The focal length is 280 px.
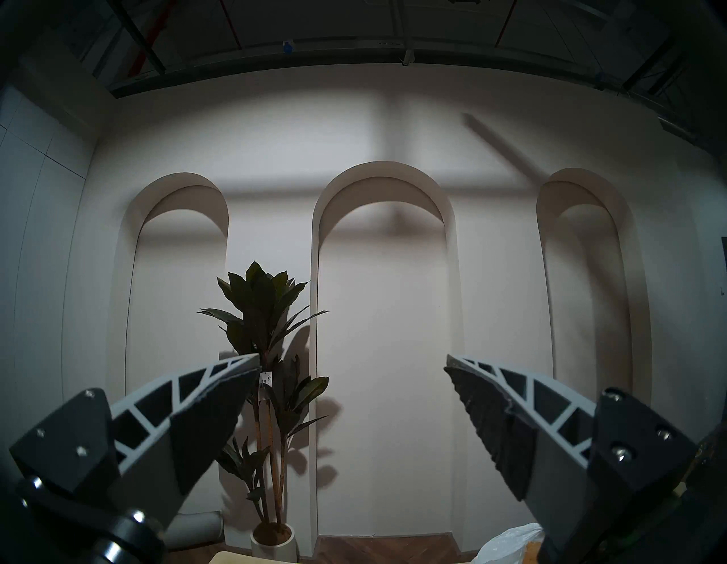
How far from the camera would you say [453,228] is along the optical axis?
1.543 m

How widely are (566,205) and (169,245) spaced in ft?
8.829

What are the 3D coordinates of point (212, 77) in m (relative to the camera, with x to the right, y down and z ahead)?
(-1.063, -1.479, 1.760)

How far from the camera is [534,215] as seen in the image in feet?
4.959

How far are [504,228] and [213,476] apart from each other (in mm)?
2132

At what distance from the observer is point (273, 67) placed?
1765mm

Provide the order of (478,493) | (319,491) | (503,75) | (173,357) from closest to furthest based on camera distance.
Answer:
(478,493) → (319,491) → (173,357) → (503,75)

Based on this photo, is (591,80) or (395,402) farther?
(591,80)

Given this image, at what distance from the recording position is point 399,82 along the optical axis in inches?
66.60

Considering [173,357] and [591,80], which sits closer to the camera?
[173,357]

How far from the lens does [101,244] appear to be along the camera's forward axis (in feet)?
5.039

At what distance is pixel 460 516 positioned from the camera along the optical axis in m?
1.283

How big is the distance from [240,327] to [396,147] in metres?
1.308

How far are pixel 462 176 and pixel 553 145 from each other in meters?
0.719

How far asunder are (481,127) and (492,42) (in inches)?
111.62

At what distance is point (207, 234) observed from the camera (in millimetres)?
1716

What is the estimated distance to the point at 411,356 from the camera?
157.6 centimetres

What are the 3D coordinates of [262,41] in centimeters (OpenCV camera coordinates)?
(-124.3, -310.3, 309.3)

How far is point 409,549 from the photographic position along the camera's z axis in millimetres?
1251

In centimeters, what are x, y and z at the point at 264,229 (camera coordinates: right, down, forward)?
(-52.4, -28.3, 152.4)

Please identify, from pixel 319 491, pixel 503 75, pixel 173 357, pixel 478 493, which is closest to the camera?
pixel 478 493

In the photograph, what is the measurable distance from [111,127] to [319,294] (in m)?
2.107

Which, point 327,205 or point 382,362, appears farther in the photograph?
point 327,205
